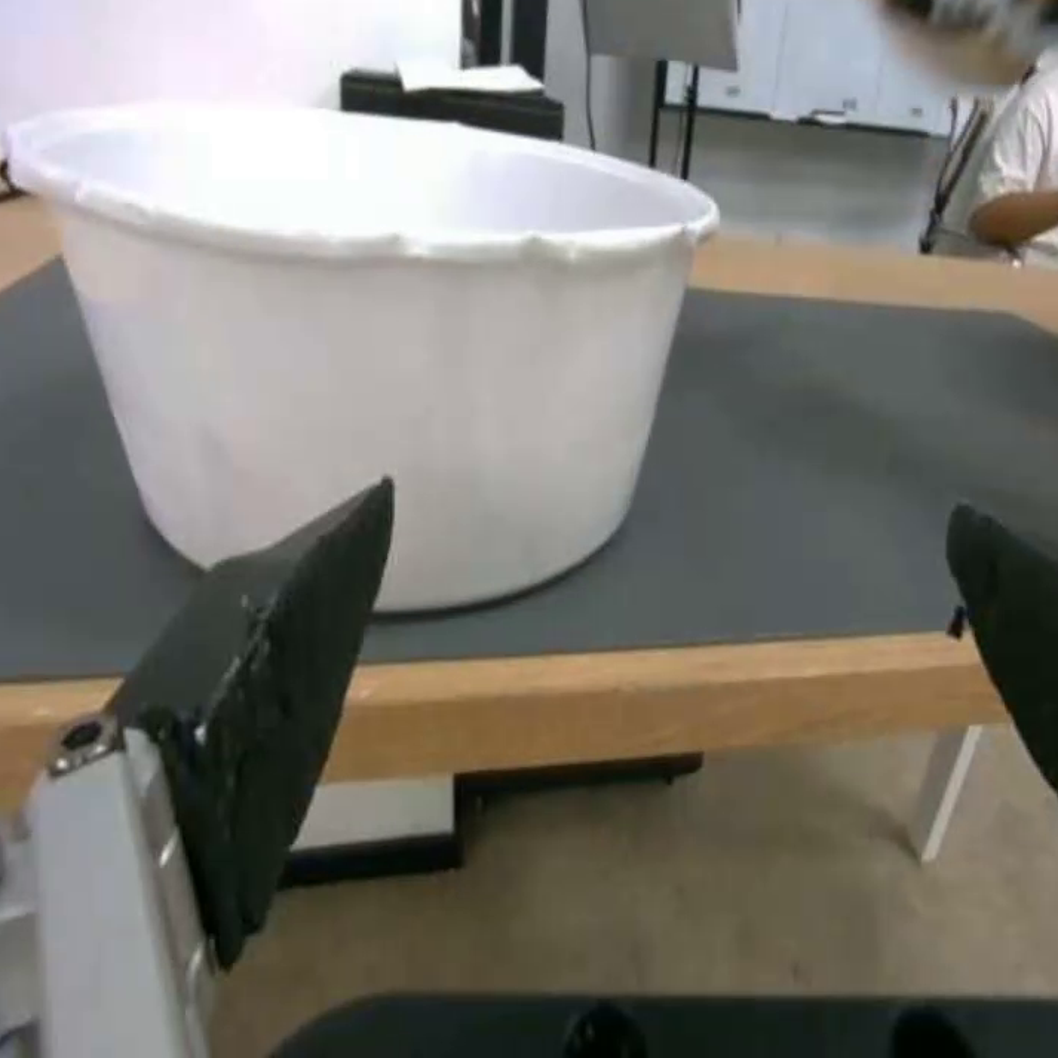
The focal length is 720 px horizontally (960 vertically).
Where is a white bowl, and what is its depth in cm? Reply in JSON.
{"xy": [333, 303], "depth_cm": 19.3}
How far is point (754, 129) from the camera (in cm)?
316.8
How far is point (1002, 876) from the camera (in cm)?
126.0
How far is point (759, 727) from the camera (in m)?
0.27
